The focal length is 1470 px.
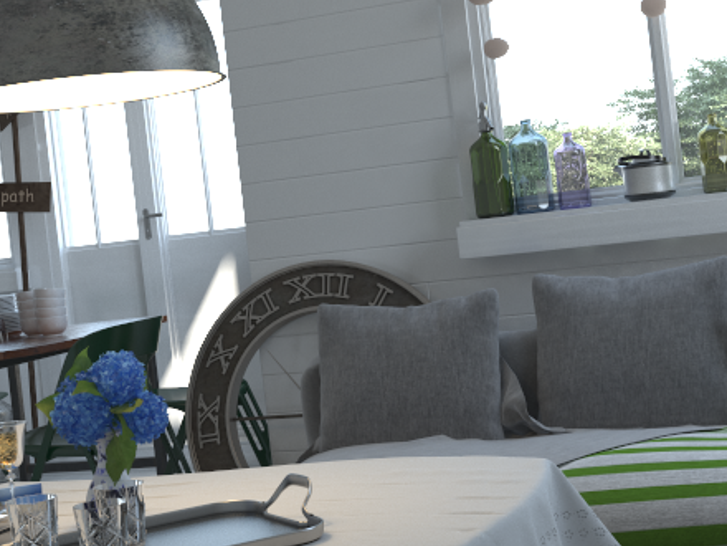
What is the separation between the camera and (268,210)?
5.61 m

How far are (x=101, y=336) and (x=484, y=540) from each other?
295 cm

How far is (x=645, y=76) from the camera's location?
523 cm

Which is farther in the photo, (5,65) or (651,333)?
(651,333)

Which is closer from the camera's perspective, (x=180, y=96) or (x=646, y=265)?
(x=646, y=265)

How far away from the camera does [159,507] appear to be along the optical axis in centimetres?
312

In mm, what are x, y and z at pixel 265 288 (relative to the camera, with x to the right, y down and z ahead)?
(-376, 59, 5577)

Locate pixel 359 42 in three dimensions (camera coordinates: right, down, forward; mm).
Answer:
(-16, -861, 5460)

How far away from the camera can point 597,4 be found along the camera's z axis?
5.26 m

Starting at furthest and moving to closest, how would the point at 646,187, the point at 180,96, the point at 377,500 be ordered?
the point at 180,96 > the point at 646,187 > the point at 377,500

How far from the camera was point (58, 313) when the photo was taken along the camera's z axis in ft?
20.6

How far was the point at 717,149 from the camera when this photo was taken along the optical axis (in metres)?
12.8

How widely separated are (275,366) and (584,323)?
1384 mm

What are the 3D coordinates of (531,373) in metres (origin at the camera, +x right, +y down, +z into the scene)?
(0.54, 0.32, 4.86)

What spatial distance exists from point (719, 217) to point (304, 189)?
1.53 meters

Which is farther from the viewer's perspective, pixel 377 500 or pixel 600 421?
pixel 600 421

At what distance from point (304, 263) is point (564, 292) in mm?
1104

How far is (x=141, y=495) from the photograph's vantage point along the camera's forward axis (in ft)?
8.76

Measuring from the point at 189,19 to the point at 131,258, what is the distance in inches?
226

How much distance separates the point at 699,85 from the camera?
518 centimetres

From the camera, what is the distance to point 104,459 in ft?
9.41

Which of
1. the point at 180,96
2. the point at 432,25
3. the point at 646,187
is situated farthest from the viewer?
the point at 180,96

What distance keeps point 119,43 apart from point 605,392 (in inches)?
97.3
